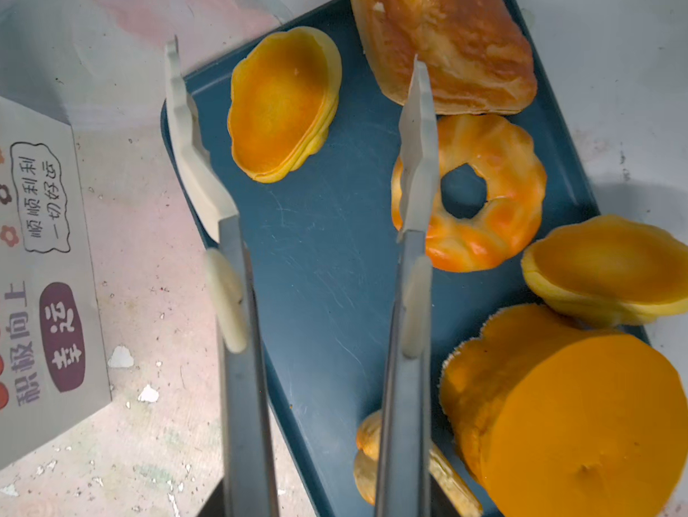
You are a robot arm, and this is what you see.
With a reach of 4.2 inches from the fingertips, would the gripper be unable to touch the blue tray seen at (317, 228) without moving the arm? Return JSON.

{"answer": true}

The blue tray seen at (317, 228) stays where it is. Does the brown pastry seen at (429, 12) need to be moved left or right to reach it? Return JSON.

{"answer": "left"}

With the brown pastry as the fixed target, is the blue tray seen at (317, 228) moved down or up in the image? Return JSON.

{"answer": "up"}

